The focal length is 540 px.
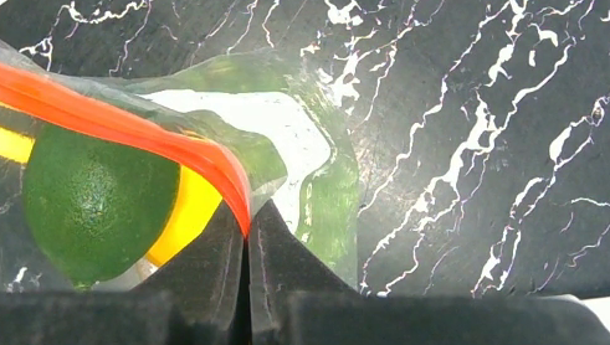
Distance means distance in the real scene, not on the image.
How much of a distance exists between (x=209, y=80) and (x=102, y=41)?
0.078 m

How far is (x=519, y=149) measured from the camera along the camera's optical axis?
0.397 m

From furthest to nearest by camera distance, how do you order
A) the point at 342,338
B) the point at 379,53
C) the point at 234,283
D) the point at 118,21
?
the point at 379,53 > the point at 118,21 > the point at 234,283 > the point at 342,338

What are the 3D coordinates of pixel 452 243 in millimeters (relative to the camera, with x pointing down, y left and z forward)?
(49, -102, 393)

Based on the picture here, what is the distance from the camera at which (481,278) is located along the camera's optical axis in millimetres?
397

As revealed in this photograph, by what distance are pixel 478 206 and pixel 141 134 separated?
0.339 metres

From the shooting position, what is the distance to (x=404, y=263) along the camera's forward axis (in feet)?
1.277

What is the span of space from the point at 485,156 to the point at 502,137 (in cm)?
1.9

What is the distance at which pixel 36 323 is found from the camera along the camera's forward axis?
3.3cm

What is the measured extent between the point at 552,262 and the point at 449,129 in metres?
0.120

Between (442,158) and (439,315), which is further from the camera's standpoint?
(442,158)

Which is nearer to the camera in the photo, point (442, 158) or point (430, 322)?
point (430, 322)

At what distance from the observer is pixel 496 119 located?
394 millimetres

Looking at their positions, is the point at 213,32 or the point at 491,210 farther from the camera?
the point at 491,210

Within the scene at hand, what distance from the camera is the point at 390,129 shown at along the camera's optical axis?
384 millimetres

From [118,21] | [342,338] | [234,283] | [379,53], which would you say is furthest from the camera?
[379,53]

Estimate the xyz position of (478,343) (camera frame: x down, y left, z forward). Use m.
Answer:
(0.010, -0.010, 0.035)

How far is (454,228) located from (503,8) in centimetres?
16.2

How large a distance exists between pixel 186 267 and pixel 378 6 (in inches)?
12.78

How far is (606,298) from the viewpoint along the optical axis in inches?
15.41

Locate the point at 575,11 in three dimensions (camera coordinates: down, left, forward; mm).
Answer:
(-117, -194, 399)

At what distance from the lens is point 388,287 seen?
389 mm

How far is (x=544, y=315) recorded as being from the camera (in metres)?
0.036
